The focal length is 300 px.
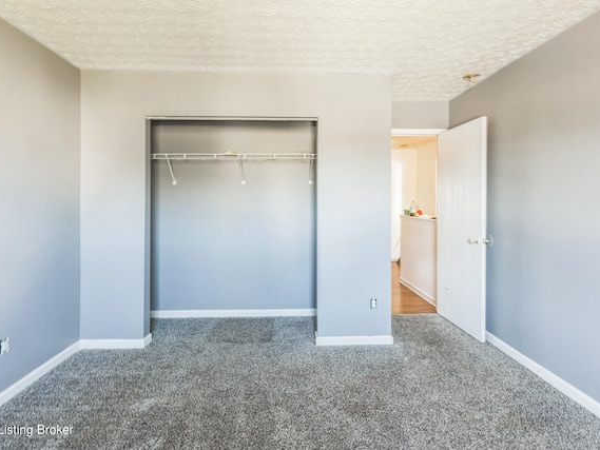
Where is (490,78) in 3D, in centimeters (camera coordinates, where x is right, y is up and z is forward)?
(180, 139, 293)

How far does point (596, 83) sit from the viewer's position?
2.00 m

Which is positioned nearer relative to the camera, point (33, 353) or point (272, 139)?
point (33, 353)

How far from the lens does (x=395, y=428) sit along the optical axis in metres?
1.80

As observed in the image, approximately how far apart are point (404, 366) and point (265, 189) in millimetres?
2252

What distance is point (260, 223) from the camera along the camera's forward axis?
354 centimetres

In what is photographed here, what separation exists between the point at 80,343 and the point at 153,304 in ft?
2.69

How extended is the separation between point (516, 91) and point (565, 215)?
117 cm

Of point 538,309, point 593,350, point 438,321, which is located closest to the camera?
point 593,350

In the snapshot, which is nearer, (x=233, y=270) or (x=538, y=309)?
(x=538, y=309)

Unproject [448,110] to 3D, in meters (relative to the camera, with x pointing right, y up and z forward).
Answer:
(1.73, 1.34, 3.59)

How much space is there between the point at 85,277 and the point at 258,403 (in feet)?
6.35

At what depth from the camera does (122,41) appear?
224 cm

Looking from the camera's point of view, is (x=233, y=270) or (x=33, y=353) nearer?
(x=33, y=353)

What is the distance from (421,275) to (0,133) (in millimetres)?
4689

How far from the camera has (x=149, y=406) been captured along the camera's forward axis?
6.38ft

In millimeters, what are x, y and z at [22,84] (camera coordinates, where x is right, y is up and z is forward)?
(-1949, 984, 2080)

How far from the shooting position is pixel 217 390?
2133mm

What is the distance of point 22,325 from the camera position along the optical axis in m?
2.10

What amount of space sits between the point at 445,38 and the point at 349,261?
192 cm

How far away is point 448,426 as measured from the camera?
1827 millimetres

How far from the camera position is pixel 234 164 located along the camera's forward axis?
3452 millimetres

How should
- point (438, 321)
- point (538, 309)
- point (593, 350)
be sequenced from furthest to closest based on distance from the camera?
1. point (438, 321)
2. point (538, 309)
3. point (593, 350)
